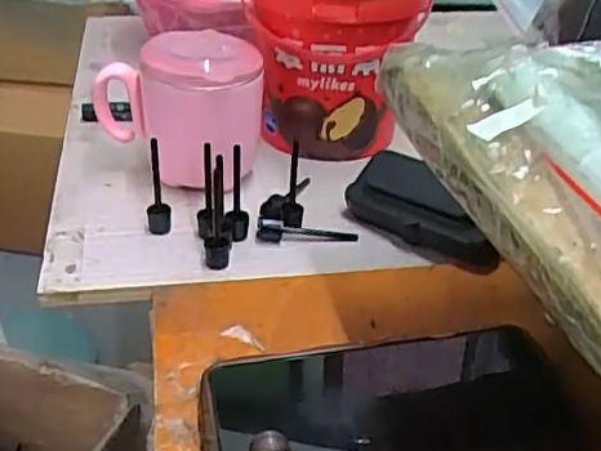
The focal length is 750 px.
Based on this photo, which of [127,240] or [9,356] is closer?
[127,240]

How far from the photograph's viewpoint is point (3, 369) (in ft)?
2.489

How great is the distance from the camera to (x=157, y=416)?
0.344 metres

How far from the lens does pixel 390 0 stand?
1.613ft

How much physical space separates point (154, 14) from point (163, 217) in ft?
0.913

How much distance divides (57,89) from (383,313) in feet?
4.468

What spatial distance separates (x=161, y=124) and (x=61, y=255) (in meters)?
0.116

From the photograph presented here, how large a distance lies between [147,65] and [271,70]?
0.312 ft

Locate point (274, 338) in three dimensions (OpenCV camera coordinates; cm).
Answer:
(-1.4, 5.9, 39.1)

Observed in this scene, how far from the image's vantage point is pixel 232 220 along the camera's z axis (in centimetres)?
46.1

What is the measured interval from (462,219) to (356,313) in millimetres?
91

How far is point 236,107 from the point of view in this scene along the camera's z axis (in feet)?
1.627

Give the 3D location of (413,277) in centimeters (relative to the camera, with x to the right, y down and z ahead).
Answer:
(6.6, 3.0, 43.6)

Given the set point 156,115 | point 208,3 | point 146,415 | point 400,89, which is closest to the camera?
point 400,89

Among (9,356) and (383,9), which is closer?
(383,9)

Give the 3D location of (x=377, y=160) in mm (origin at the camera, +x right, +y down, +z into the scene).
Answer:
(50, -42, 486)

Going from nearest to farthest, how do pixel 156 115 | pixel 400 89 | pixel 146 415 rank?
pixel 400 89
pixel 156 115
pixel 146 415

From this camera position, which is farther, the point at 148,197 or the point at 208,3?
the point at 208,3

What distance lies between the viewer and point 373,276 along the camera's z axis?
1.429 feet

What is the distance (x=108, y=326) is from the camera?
1.473 m

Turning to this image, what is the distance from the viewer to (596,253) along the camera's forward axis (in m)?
0.209

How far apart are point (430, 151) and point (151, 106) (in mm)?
261

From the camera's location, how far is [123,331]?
1.472 m
